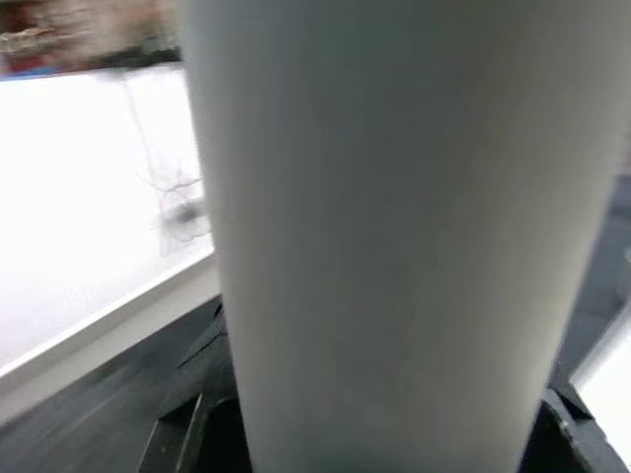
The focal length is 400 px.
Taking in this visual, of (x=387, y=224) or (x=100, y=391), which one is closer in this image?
(x=387, y=224)

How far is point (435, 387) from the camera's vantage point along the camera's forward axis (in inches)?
2.11

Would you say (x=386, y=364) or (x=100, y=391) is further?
(x=100, y=391)

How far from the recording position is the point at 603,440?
0.061 metres

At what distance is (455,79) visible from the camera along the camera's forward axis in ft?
0.121

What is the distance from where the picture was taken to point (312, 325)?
5.0 centimetres

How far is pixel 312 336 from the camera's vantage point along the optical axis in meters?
0.051

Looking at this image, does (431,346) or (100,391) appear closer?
(431,346)

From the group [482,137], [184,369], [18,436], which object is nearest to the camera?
[482,137]

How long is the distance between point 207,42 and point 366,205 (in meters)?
0.024

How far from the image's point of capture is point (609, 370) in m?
0.253

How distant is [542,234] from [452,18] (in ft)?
0.083

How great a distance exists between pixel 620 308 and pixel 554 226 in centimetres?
37.0

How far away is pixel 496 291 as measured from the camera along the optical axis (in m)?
0.047

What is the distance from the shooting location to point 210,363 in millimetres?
67

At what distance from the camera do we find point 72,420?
0.889 feet

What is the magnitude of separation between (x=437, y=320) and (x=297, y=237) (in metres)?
0.020

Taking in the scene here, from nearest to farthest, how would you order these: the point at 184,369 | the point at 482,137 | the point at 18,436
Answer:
1. the point at 482,137
2. the point at 184,369
3. the point at 18,436

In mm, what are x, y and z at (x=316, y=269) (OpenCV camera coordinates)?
(0, 4, 47)

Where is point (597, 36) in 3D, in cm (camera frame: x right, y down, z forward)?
(2.6, -1.9, 3.6)

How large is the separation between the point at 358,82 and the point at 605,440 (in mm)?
65

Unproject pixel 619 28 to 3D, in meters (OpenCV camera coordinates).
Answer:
(0.029, -0.020, 0.037)
